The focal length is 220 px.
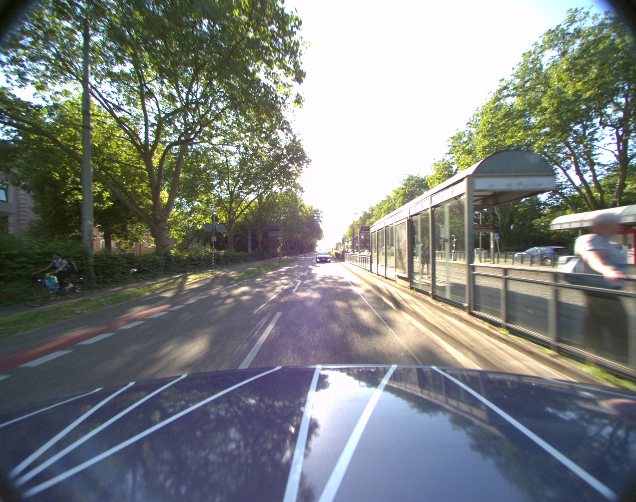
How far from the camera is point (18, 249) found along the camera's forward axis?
23.6 ft

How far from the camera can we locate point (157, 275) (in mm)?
12566

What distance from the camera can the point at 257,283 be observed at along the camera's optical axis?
1186 cm

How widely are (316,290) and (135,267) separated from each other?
9495 mm

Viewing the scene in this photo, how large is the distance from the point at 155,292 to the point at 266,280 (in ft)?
17.9

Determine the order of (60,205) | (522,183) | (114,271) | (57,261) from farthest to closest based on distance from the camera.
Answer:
(60,205), (114,271), (57,261), (522,183)

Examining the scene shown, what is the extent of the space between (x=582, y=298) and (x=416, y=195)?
177 ft

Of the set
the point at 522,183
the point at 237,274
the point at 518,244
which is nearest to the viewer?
the point at 522,183

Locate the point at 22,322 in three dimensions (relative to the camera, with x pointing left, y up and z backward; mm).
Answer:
(7244, -1693, -5454)

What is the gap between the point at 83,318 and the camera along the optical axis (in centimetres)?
588

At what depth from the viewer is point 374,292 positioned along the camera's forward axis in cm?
849

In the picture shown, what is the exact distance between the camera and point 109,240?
22.6m

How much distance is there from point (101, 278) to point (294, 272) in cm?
1056

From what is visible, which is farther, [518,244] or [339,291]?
[518,244]

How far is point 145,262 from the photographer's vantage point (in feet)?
39.5

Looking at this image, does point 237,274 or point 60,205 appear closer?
point 237,274

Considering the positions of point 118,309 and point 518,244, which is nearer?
point 118,309

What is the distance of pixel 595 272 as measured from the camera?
2271 mm

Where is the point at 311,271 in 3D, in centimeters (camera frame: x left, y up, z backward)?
(64, -141, -1745)

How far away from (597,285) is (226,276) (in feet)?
48.8

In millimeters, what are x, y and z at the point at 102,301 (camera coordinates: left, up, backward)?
(7346, -1618, -7574)

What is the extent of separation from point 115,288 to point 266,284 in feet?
22.0

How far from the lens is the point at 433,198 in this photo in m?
5.32
